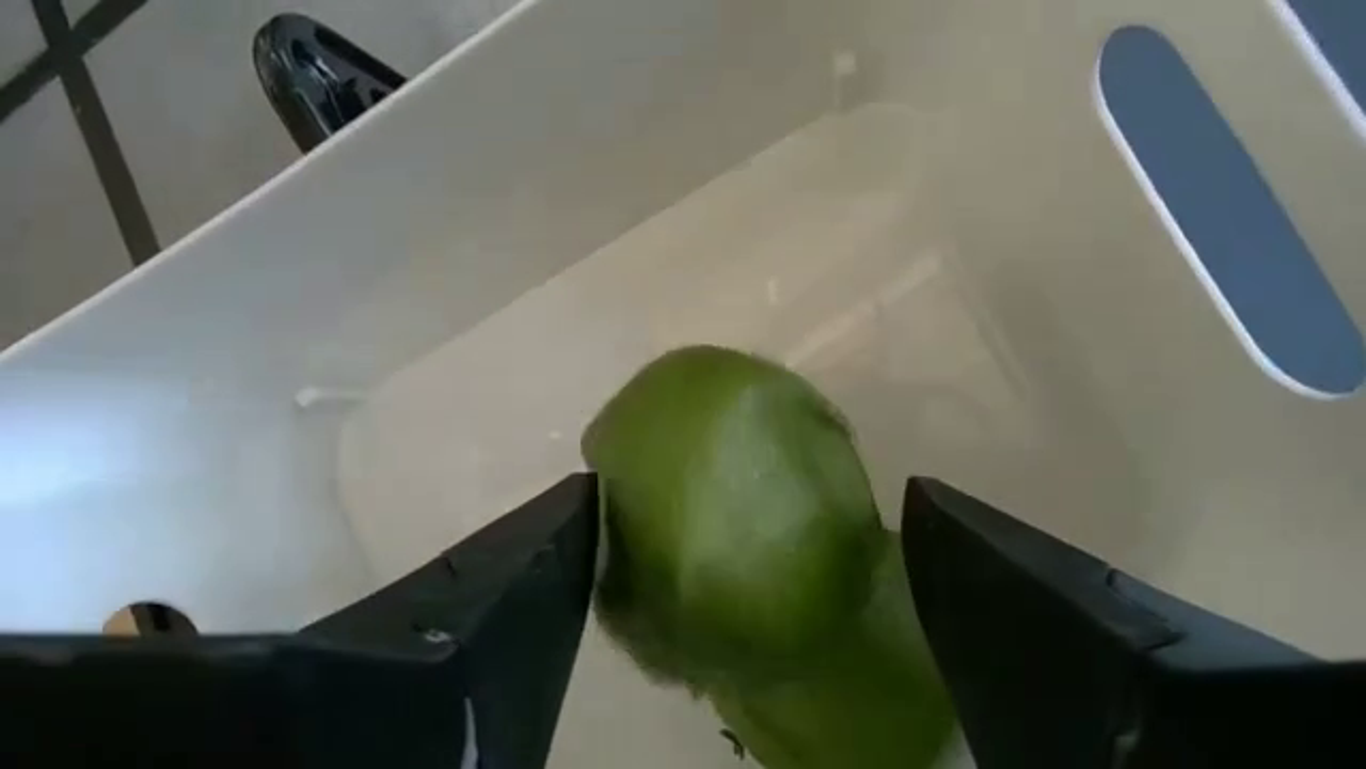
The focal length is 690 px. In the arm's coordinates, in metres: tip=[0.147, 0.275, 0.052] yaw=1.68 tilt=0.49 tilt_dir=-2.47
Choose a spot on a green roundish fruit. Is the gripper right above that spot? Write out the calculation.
Green roundish fruit: pixel (743, 532)
Going straight down, the gripper lands at: (753, 514)
Error right in the image ≈ 0.001 m
Error up in the image ≈ -0.001 m
Image right, in the arm's axes = (cos(yaw), sin(yaw)) = (cos(1.68), sin(1.68)) = (-0.109, 0.994)
Image up, in the arm's axes = (-sin(yaw), cos(yaw)) = (-0.994, -0.109)
Move = error right × image right + error up × image up = 0.001 × (-0.109, 0.994) + (-0.001) × (-0.994, -0.109) = (0.001, 0.001) m
New position = tip + move = (0.147, 0.275) + (0.001, 0.001) = (0.148, 0.276) m
Distance to move = √(0.001² + 0.001²) = 0.001 m
Lined up (within 0.02 m)? 0.001 < 0.02, so yes
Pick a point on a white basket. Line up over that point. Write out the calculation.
White basket: pixel (430, 278)
Going straight down, the gripper lands at: (753, 514)
Error right in the image ≈ -0.070 m
Error up in the image ≈ 0.046 m
Image right, in the arm's axes = (cos(yaw), sin(yaw)) = (cos(1.68), sin(1.68)) = (-0.109, 0.994)
Image up, in the arm's axes = (-sin(yaw), cos(yaw)) = (-0.994, -0.109)
Move = error right × image right + error up × image up = -0.070 × (-0.109, 0.994) + 0.046 × (-0.994, -0.109) = (-0.038, -0.075) m
New position = tip + move = (0.147, 0.275) + (-0.038, -0.075) = (0.109, 0.200) m
Distance to move = √((-0.038)² + (-0.075)²) = 0.084 m
Already lined up (within 0.02 m)? 0.084 ≥ 0.02, so no
